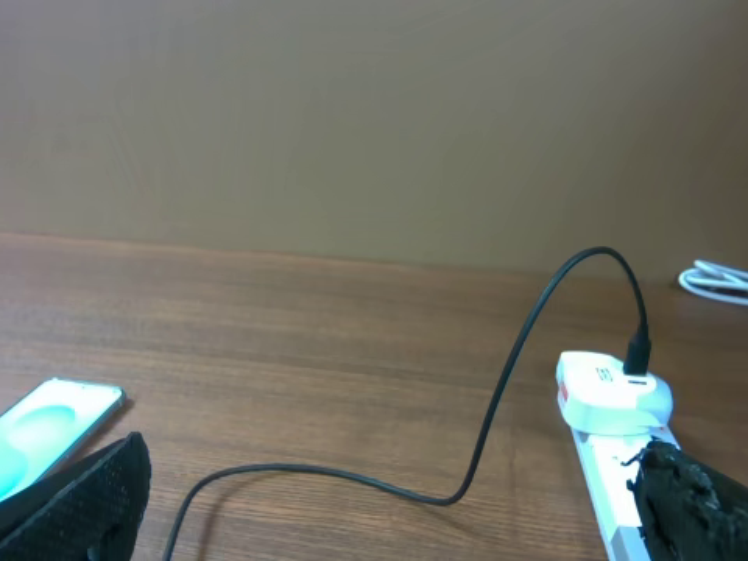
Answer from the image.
How far sideways must you move the gripper to be aligned with the phone @ (33,437)? I need it in millimeters. left 242
What's the camera's distance to the phone @ (33,437)? I need it in millimeters. Just the number. 334
